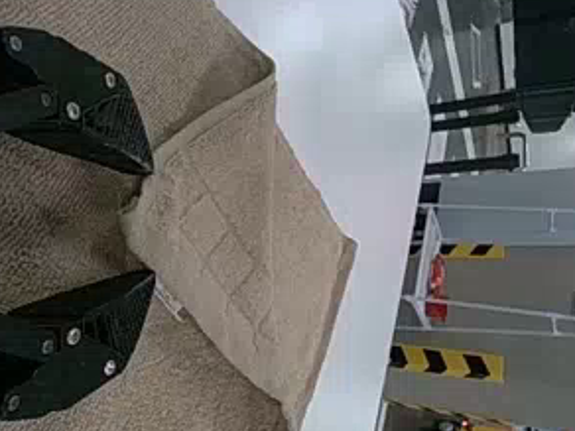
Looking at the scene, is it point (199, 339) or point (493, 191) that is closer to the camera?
point (199, 339)

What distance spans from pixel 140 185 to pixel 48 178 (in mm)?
41

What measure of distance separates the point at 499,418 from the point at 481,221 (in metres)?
1.10

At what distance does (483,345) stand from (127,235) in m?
2.07

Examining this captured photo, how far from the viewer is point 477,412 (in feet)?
7.62

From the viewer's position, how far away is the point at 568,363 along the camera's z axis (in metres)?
1.73

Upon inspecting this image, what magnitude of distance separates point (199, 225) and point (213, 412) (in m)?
0.11

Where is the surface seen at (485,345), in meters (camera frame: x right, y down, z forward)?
(0.911, 0.599, 1.917)

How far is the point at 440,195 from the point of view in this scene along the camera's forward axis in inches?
102.47

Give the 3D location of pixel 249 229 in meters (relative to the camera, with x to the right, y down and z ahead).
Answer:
(-0.024, 0.009, 0.267)

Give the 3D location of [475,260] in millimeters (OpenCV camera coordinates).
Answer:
(994, 240, 2213)

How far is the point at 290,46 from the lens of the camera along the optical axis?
34.7cm

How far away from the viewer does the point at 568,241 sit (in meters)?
2.06

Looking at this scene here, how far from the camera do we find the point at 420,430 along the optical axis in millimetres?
3693

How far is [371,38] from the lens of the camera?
51.0 cm

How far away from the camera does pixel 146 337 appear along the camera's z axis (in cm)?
21.2

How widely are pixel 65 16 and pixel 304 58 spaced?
21.5 cm

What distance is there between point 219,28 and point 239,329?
7.22 inches

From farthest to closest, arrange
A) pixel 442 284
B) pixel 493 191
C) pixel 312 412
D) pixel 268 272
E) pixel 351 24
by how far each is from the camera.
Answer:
pixel 493 191, pixel 442 284, pixel 351 24, pixel 312 412, pixel 268 272

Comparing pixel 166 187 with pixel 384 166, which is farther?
pixel 384 166

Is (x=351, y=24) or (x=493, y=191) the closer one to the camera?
(x=351, y=24)

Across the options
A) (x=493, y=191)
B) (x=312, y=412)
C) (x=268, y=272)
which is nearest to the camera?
(x=268, y=272)

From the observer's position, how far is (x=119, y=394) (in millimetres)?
196
